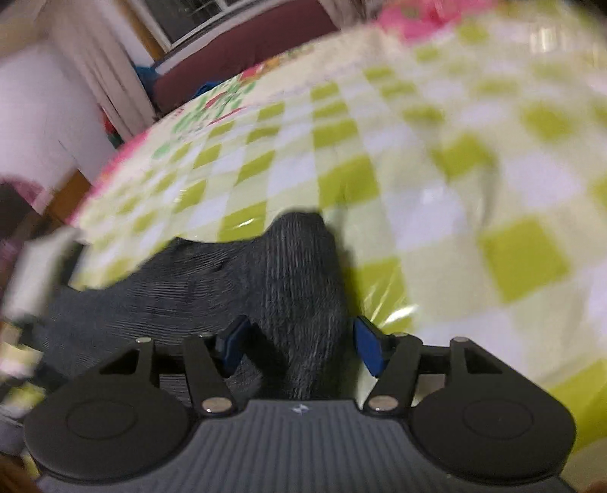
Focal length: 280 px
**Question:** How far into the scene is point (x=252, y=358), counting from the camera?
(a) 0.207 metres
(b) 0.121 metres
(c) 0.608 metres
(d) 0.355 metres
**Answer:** (b) 0.121 metres

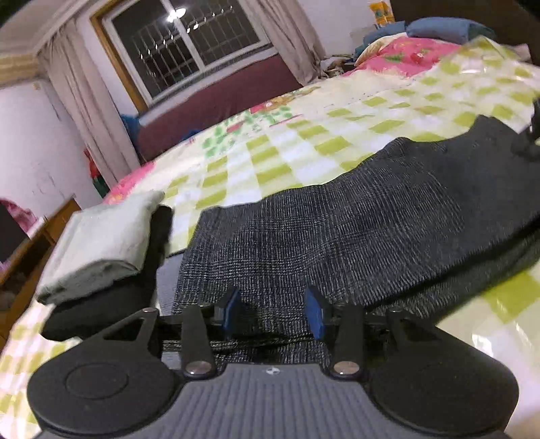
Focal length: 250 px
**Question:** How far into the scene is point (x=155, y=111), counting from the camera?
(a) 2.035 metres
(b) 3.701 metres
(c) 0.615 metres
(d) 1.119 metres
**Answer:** (a) 2.035 metres

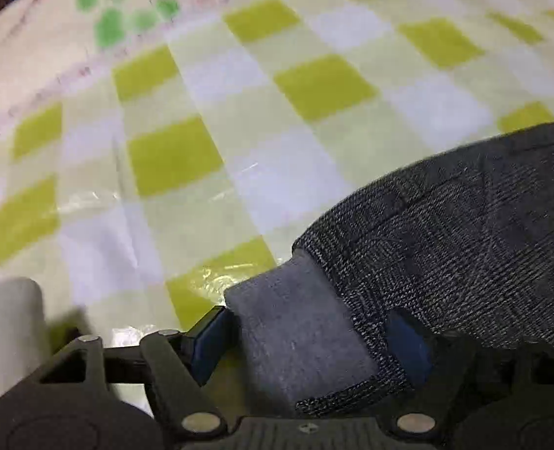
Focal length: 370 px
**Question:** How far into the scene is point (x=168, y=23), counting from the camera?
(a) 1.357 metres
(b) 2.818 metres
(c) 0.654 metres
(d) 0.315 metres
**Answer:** (d) 0.315 metres

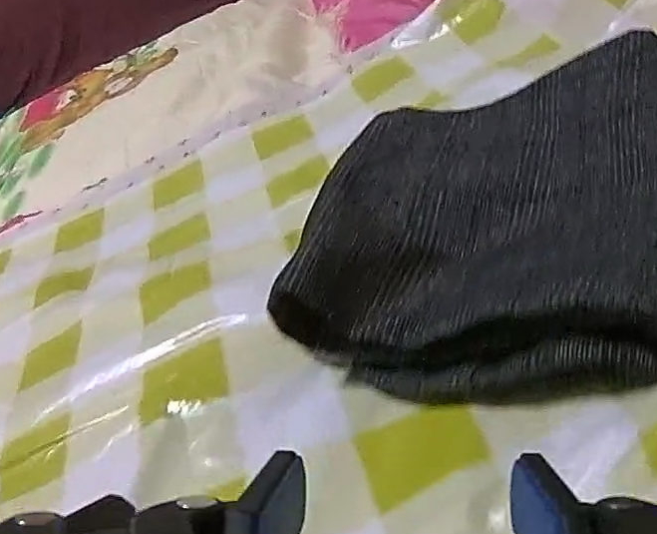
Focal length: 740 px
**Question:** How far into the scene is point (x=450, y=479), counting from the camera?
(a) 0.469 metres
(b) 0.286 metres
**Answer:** (b) 0.286 metres

